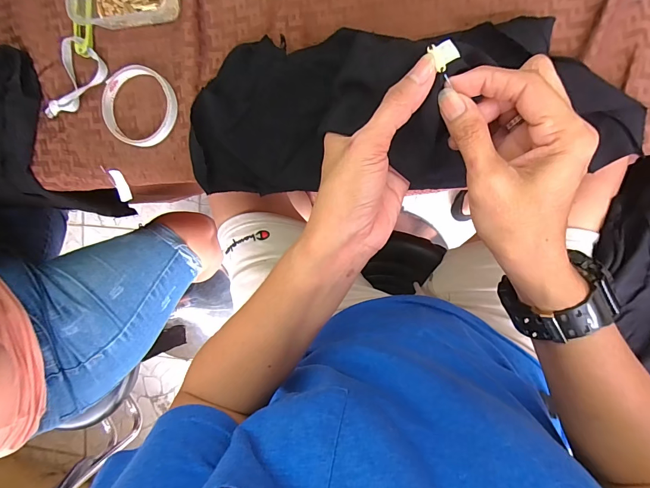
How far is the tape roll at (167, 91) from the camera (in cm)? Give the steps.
Opposite edges: (140, 65), (140, 147)
Actual size ≈ 9.2 cm
Size in pixels = 147 - 65 = 82 px
Focal length ≈ 350 px
Depth = focal length × actual size / size in pixels = 350 × 9.2 / 82 = 39.3 cm
